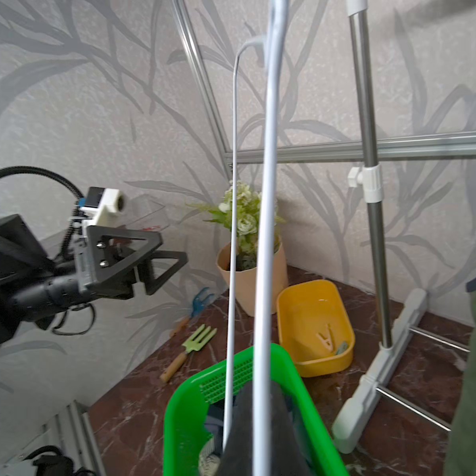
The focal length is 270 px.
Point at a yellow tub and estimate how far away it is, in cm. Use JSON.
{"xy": [308, 304], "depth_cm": 77.0}
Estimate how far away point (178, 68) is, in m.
0.789
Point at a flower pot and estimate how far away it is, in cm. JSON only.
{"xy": [245, 276], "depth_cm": 69.6}
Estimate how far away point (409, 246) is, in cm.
63.6
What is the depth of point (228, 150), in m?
0.911
